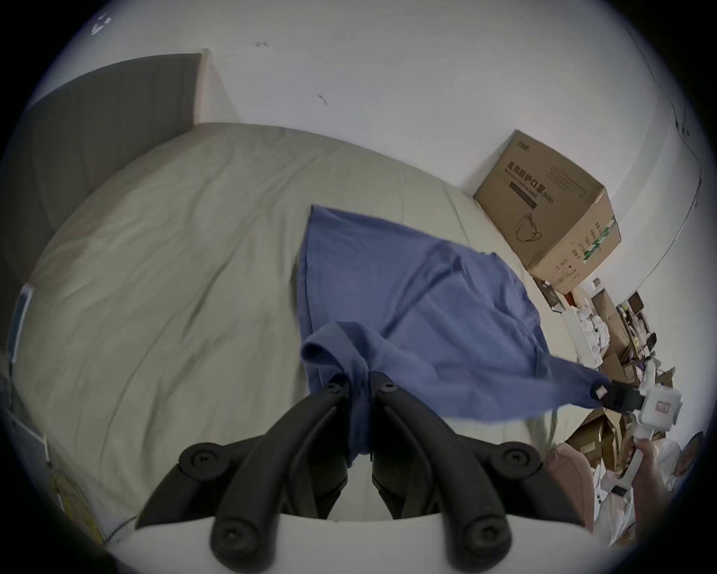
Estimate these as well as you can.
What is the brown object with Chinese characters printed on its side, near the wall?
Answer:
A cardboard box
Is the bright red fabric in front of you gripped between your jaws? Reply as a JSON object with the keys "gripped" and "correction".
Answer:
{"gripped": true, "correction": "The fabric is blue, not bright red."}
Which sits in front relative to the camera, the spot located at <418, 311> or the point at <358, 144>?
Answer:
spot located at <418, 311>
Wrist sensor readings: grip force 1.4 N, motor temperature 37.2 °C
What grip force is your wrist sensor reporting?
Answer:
The reported grip force is 1.4 N.
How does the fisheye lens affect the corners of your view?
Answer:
The corners are dark because the round fisheye view doesn't fill the frame.
